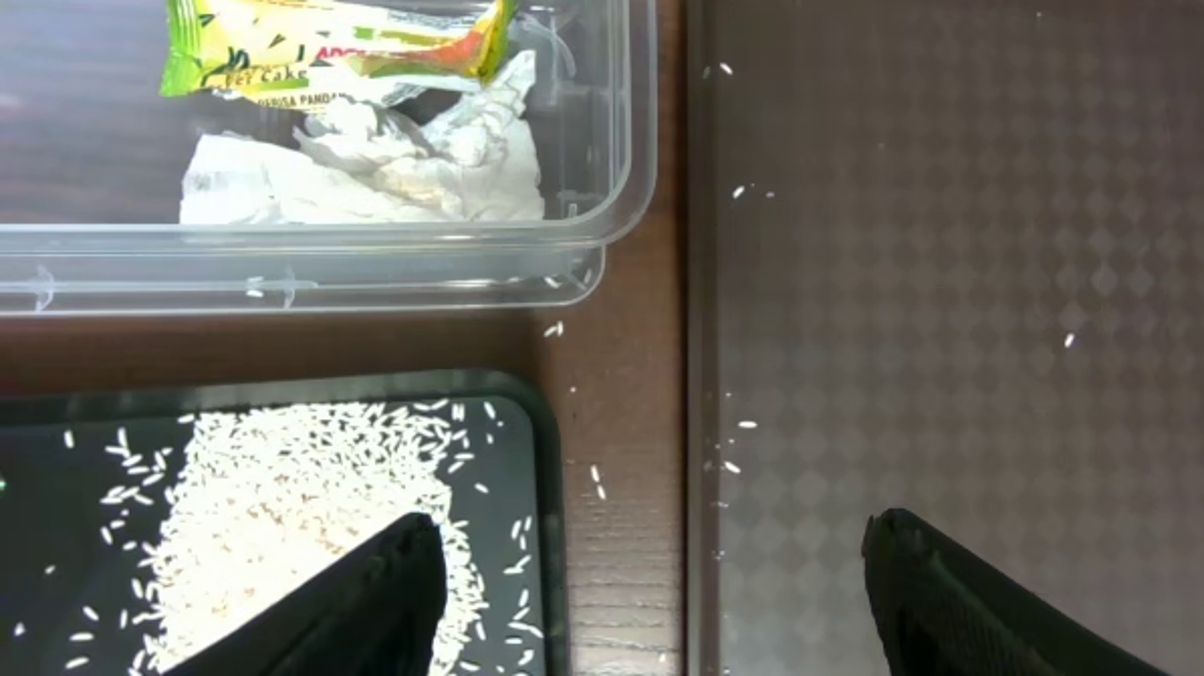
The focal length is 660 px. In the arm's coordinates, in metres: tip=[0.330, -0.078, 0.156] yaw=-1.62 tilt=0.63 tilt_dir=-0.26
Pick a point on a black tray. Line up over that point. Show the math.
Black tray: pixel (61, 457)
Where the gripper would land: (586, 464)
Error right in the image ≈ -0.186 m
Error up in the image ≈ 0.002 m
Image right, in the arm's axes = (cos(yaw), sin(yaw)) = (cos(-1.62), sin(-1.62)) = (-0.049, -0.999)
Image up, in the arm's axes = (-sin(yaw), cos(yaw)) = (0.999, -0.049)
Move = error right × image right + error up × image up = -0.186 × (-0.049, -0.999) + 0.002 × (0.999, -0.049) = (0.011, 0.186) m
Goal = tip + move = (0.330, -0.078) + (0.011, 0.186) = (0.341, 0.108) m
Length of the move = √(0.011² + 0.186²) = 0.186 m
Lined up before the move (within 0.02 m)? 0.186 ≥ 0.02, so no
